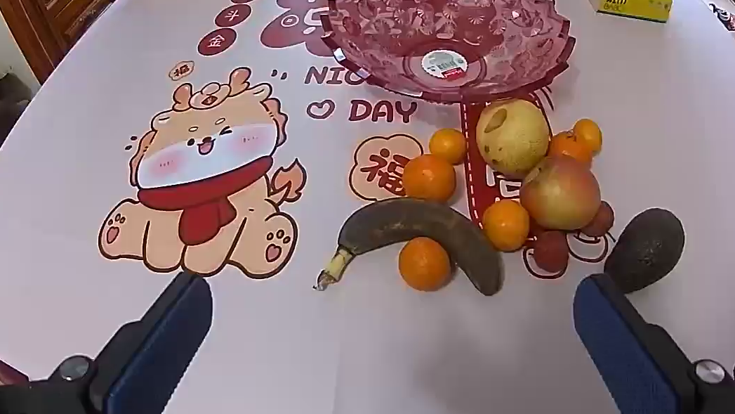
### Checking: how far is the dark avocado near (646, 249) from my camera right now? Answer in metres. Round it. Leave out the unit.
0.29

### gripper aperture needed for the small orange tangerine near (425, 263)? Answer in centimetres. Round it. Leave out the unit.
4

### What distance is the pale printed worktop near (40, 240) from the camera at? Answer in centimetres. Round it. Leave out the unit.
35

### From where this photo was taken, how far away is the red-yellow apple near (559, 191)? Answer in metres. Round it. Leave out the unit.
0.32

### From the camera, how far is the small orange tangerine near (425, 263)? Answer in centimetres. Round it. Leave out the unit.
31

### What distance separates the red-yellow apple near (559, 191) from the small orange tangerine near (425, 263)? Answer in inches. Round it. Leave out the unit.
5

